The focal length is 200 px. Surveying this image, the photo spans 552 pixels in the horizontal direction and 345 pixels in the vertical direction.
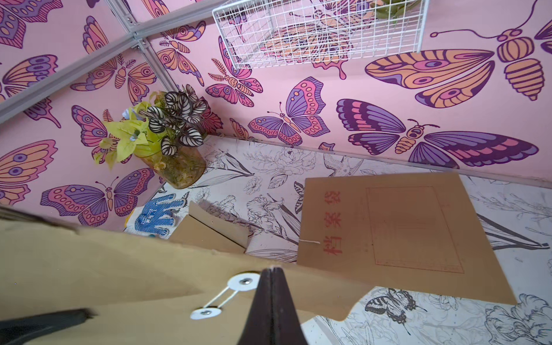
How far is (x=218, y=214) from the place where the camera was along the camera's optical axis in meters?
0.576

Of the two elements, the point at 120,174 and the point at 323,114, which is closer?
the point at 323,114

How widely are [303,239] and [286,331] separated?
0.412 metres

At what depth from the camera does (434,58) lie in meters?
0.356

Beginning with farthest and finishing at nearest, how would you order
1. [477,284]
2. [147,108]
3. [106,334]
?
1. [147,108]
2. [477,284]
3. [106,334]

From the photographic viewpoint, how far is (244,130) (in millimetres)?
765

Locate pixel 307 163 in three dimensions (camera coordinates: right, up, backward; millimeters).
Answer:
(94, 25, -593)

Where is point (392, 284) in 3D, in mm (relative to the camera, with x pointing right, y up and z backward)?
(211, -188, -366)

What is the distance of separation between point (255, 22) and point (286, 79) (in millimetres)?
140

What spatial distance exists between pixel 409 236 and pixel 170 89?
86.6 cm

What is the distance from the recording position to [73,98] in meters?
0.542

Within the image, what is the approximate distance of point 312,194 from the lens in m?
0.523

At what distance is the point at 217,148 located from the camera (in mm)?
783

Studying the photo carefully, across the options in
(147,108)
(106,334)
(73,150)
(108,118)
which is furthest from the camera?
(108,118)

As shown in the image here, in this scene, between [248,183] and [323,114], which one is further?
[248,183]

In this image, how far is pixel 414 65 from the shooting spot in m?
0.376

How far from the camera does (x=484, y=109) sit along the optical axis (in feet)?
1.229

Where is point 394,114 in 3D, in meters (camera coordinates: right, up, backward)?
(0.272, 0.124, -0.456)

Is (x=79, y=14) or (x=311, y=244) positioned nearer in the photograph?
(x=311, y=244)

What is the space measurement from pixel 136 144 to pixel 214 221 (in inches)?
10.22

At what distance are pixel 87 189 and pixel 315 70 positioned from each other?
75.3 cm

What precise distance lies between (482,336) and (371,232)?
0.631 ft

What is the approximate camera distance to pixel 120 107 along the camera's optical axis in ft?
2.109
